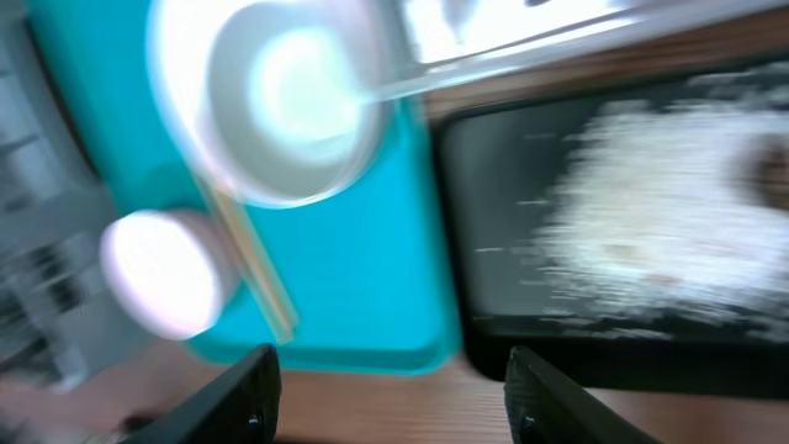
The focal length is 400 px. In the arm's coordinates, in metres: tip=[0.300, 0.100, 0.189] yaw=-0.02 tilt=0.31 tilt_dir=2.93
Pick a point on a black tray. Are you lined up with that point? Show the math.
Black tray: at (502, 143)
Spot straight below the gripper: (479, 171)
Error right in the picture ≈ 0.013 m
Error up in the picture ≈ 0.020 m
Picture right, in the arm's axes = (cos(yaw), sin(yaw)) = (cos(-0.02), sin(-0.02)) = (1.000, -0.020)
Picture up, in the arm's axes = (-sin(yaw), cos(yaw)) = (0.020, 1.000)
Move = error right * picture right + error up * picture up = 0.013 * (1.000, -0.020) + 0.020 * (0.020, 1.000) = (0.013, 0.020) m
Goal = tip + move = (0.300, 0.100) + (0.013, 0.020) = (0.313, 0.120) m
Distance to move = sqrt(0.013^2 + 0.020^2) = 0.024 m
Lined up (within 0.02 m)? 0.024 >= 0.02, so no
